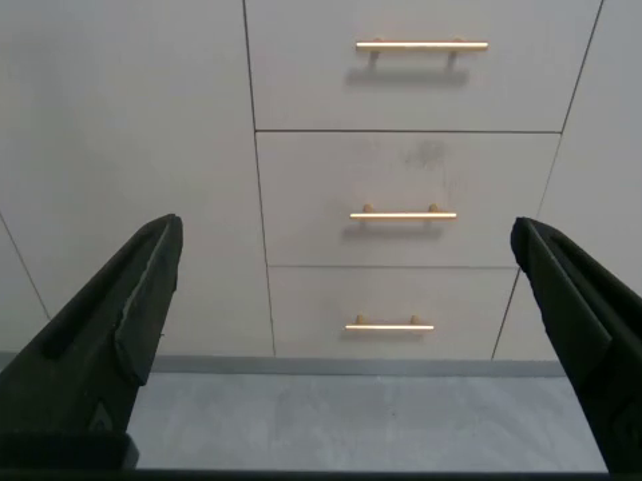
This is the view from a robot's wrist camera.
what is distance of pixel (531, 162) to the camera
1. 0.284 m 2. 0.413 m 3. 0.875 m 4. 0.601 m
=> 4
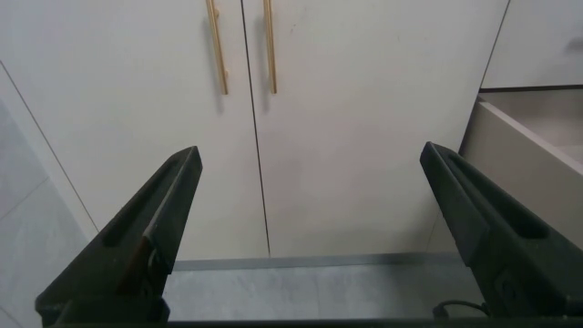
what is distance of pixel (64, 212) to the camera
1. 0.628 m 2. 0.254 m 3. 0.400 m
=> 1
